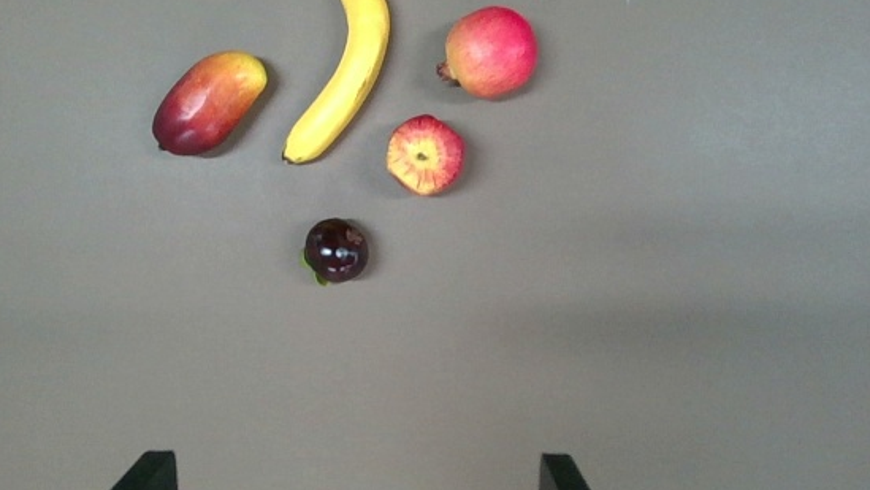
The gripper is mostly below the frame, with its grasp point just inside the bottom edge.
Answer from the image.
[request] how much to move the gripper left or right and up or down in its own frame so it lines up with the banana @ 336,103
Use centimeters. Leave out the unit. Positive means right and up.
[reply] -4.4, 16.1
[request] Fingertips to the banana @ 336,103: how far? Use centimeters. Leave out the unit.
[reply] 43.9
